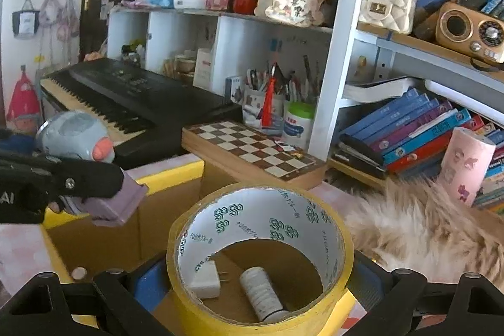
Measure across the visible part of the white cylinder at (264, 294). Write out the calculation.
Physical size ~ 3.0 cm
Opposite edges: (250, 303), (274, 289)
Size in the image = sqrt((274 - 250)**2 + (303 - 289)**2) = 28 px
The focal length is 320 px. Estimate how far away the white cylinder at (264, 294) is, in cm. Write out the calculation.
Depth = focal length * physical size / size in the image = 320 * 3.0 / 28 = 34.3 cm
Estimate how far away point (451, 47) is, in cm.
43.6
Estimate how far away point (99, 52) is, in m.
1.734
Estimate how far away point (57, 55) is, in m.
1.991
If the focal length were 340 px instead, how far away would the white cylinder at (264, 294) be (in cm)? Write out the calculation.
Depth = focal length * physical size / size in the image = 340 * 3.0 / 28 = 36.4 cm
